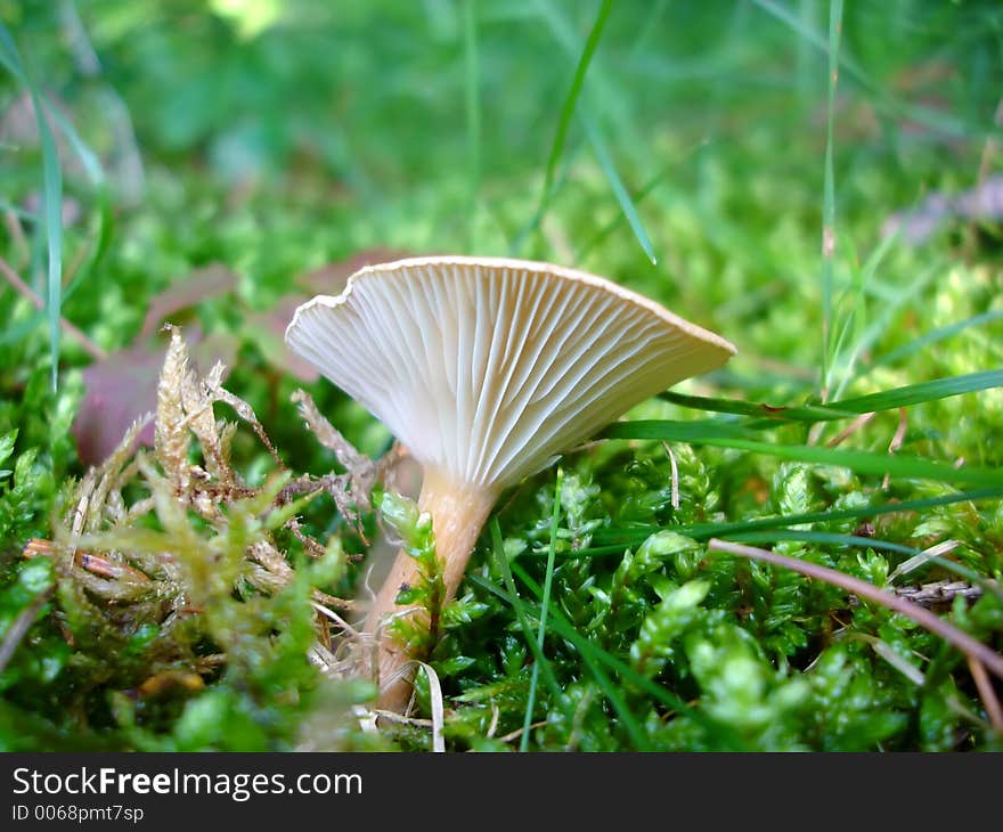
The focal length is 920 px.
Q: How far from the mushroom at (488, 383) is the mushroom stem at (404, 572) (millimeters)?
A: approx. 22 millimeters
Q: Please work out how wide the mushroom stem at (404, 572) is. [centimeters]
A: approx. 0.7 centimeters
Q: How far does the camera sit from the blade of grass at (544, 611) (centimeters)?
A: approx. 8.6 centimeters
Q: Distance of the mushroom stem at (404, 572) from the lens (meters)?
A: approx. 0.094 meters
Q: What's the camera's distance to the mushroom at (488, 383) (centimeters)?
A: approx. 8.8 centimeters
